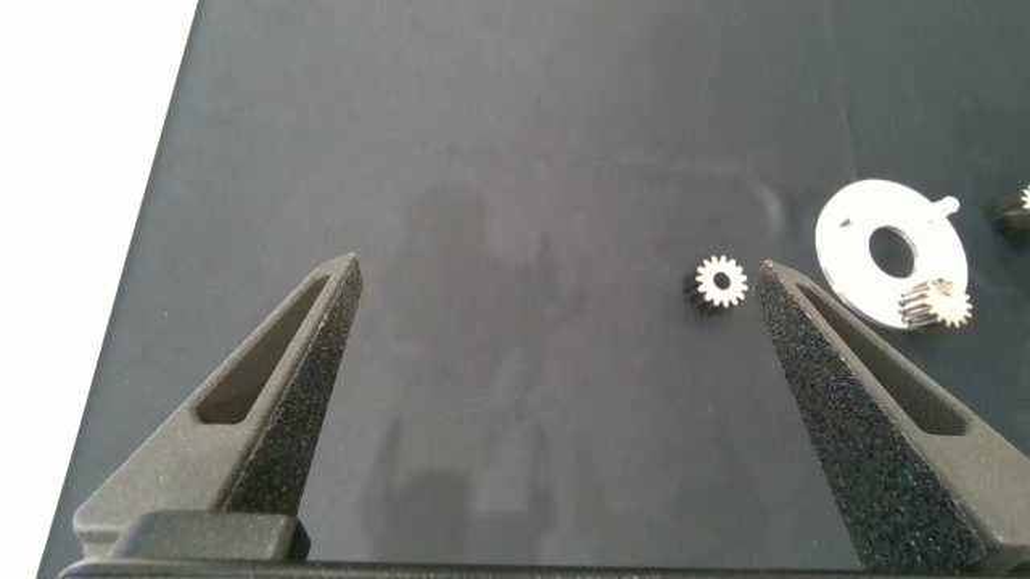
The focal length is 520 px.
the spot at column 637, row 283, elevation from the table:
0 cm.
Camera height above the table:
39 cm.
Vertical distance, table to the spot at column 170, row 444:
31 cm.
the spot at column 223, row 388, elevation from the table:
30 cm.
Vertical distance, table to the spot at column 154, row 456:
31 cm.
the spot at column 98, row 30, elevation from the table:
0 cm.
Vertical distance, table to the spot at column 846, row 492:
30 cm.
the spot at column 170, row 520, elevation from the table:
32 cm.
